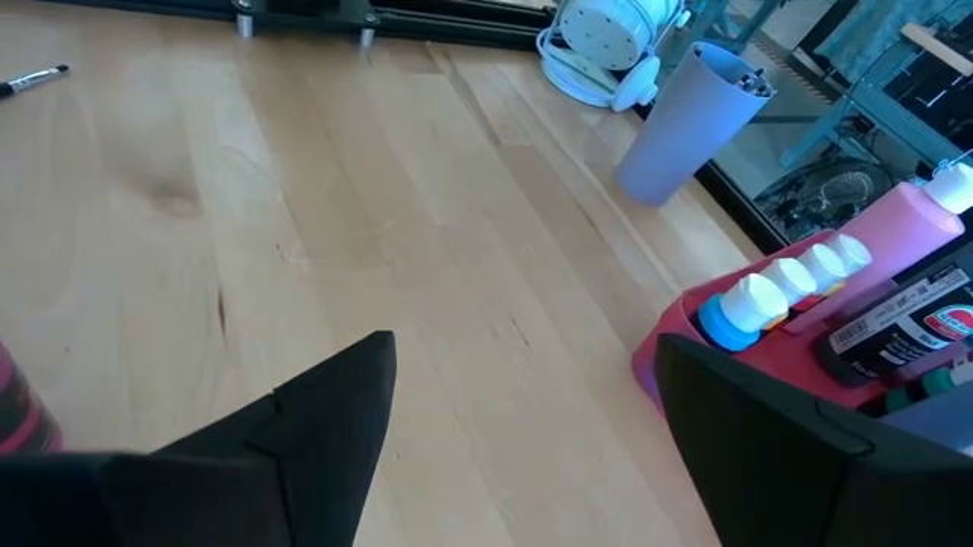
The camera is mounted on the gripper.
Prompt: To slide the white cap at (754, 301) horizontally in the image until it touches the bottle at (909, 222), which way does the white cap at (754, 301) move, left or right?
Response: right

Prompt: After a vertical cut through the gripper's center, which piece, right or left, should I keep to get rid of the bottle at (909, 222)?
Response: left

